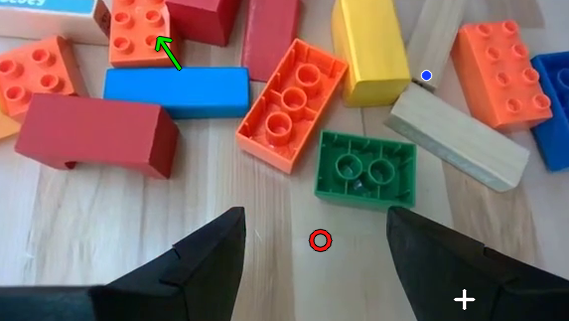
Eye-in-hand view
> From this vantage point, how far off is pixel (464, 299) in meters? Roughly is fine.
0.07
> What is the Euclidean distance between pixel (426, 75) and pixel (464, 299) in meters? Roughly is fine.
0.14
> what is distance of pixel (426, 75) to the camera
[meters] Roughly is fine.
0.18
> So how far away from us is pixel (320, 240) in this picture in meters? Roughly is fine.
0.16
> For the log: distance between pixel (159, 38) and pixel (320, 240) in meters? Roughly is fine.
0.13
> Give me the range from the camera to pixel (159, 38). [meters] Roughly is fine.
0.17
